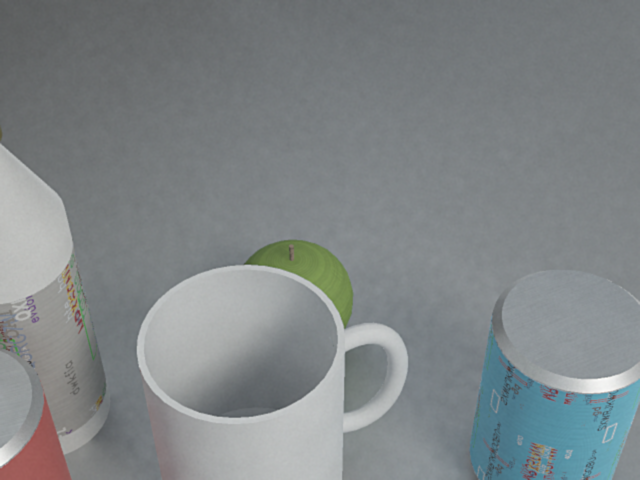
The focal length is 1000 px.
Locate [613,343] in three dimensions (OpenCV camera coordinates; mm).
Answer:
(130, 46, 442)

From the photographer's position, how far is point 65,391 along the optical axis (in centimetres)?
50.2

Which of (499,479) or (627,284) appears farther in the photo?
(627,284)

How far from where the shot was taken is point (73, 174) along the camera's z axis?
0.70 m

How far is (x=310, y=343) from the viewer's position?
49.2 centimetres

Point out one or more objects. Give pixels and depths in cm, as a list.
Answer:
- can (557, 379): 42.9 cm

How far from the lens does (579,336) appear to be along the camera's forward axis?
44.5 centimetres

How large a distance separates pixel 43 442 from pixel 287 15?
514 millimetres

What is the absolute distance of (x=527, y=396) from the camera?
17.43 inches

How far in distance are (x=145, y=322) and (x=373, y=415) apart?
0.13 m

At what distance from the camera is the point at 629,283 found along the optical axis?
620 mm

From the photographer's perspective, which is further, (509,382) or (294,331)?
(294,331)

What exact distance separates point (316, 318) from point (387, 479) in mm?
105

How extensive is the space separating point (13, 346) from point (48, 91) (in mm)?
351

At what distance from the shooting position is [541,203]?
2.213 ft

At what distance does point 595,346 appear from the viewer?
44.1 centimetres

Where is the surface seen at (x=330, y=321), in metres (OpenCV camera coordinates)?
(0.005, 0.037, 0.459)

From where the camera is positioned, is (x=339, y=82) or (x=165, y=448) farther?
(x=339, y=82)
